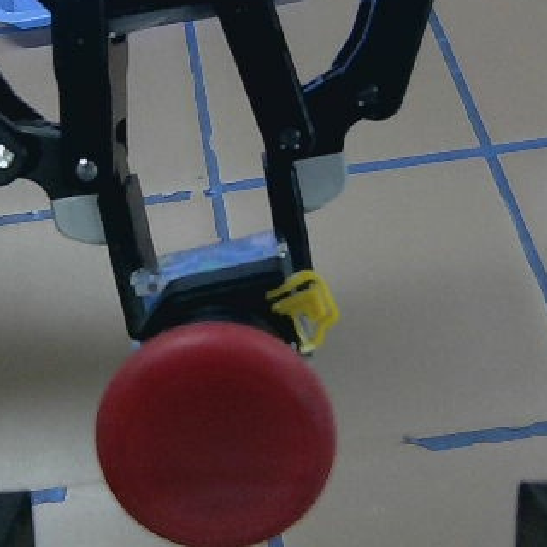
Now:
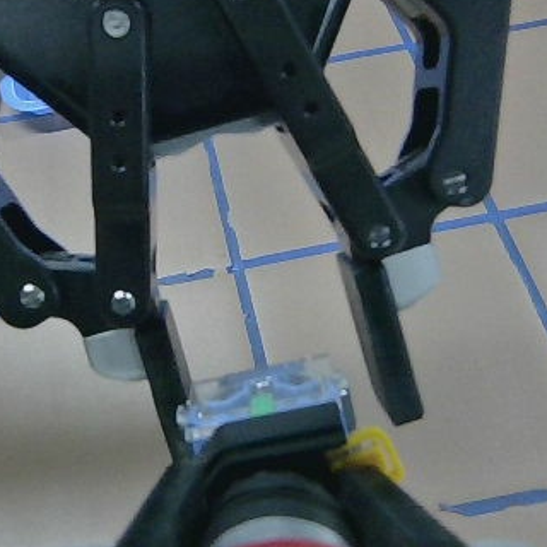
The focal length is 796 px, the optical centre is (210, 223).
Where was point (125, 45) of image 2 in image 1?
moved
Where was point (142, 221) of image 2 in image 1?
moved
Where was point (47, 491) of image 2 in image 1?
[3, 404]
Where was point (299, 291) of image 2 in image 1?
hidden
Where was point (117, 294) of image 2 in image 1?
moved
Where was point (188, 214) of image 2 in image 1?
[169, 136]
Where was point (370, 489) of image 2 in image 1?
on the gripper
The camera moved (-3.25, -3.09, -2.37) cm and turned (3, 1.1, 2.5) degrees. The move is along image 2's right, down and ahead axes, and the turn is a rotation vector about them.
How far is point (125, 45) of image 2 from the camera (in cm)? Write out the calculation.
Same point in image 1: it moved, so can't triangulate
Depth by eye ≈ 18.3 cm
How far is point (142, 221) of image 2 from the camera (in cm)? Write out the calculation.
Same point in image 1: it moved, so can't triangulate
Depth by eye ≈ 19.4 cm
